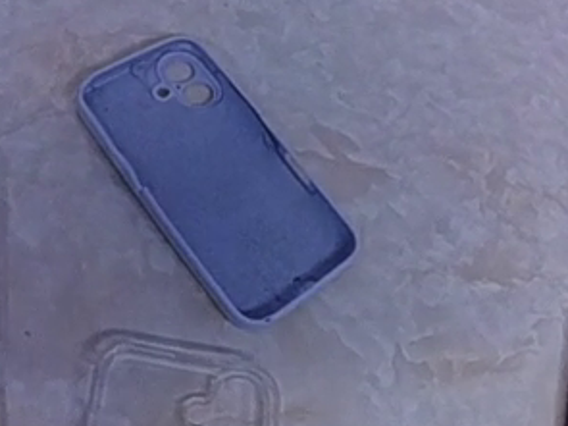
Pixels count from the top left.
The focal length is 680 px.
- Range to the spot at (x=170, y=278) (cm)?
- 30.3 cm from the camera.
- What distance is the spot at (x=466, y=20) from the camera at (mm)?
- It's roughly 437 mm from the lens.
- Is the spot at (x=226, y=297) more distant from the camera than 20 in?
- No
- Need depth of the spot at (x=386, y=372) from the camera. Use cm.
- 30.7 cm.
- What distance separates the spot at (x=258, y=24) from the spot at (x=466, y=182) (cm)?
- Roughly 15.0 cm.
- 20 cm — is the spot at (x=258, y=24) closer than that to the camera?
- No
